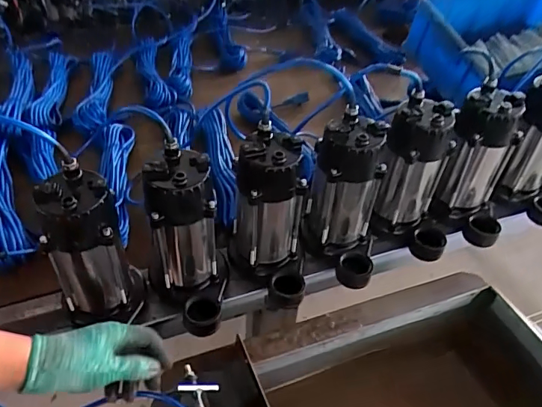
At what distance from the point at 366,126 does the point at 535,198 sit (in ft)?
1.41

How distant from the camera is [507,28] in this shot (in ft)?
4.21

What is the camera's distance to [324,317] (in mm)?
735

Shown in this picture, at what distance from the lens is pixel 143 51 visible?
1.34 m

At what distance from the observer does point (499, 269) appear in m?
2.05

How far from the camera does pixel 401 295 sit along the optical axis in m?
0.78

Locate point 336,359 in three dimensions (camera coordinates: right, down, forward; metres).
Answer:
(0.105, 0.252, 0.759)

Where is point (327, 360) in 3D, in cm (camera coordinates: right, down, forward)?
(9.1, 25.4, 75.6)

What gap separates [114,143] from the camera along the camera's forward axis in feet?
3.24

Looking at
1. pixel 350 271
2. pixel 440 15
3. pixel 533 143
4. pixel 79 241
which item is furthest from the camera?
pixel 440 15

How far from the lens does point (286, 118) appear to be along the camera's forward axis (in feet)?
3.90

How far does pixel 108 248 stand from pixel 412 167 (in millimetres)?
484

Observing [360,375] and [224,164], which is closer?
[360,375]

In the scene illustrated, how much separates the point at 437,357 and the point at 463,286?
0.14 m

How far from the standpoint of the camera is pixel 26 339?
0.47 m

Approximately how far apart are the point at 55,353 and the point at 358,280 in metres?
0.47

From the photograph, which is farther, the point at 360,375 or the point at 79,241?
the point at 360,375

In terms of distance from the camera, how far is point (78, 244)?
56.1 centimetres

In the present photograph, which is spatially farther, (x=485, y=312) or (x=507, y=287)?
(x=507, y=287)

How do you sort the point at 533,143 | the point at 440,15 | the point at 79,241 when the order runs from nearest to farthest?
1. the point at 79,241
2. the point at 533,143
3. the point at 440,15

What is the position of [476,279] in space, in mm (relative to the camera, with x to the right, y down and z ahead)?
(342, 126, 796)

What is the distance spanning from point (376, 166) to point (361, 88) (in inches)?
21.18

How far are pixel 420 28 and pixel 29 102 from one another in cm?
96.3
